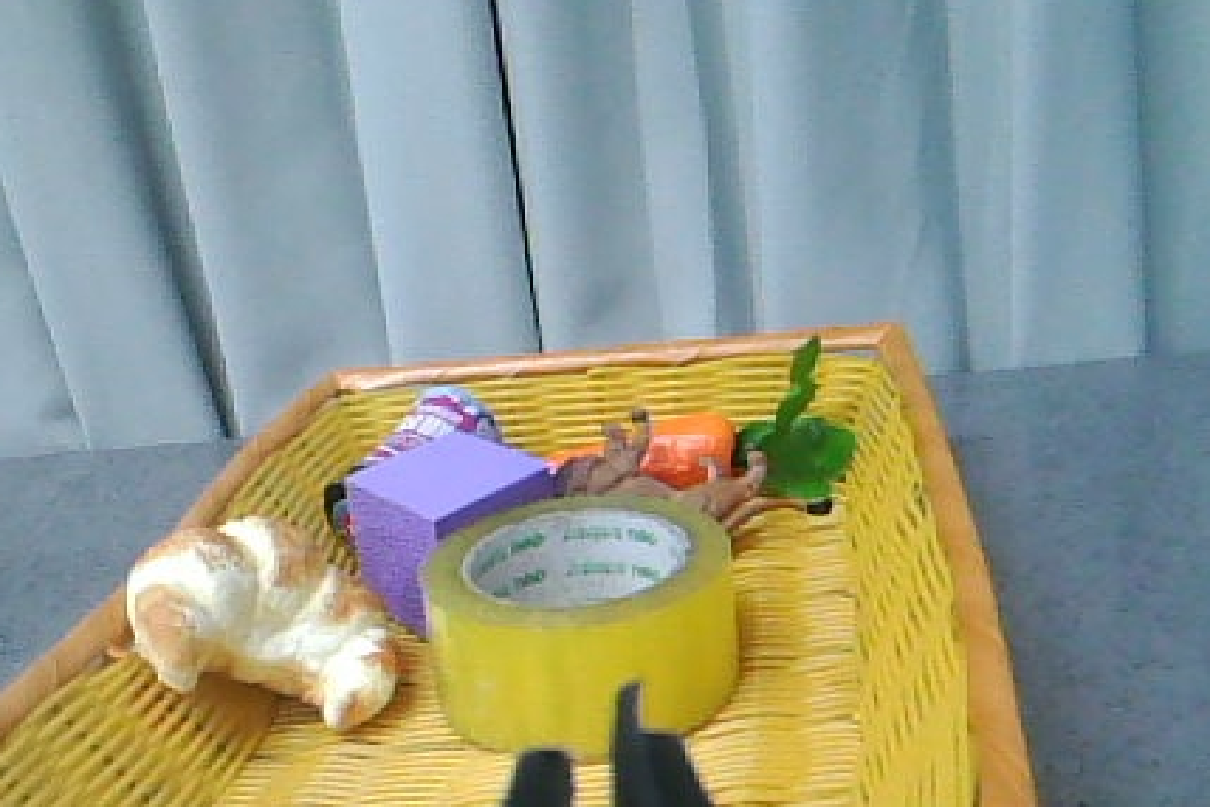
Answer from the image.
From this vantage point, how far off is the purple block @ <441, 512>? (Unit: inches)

20.4 in.

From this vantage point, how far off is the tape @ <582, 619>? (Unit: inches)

17.5 in.

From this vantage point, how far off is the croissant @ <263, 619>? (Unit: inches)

19.2 in.

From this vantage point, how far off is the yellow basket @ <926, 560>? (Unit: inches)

17.4 in.

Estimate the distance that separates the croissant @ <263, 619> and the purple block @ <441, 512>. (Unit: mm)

76 mm.

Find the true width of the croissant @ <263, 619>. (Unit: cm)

5.8 cm.

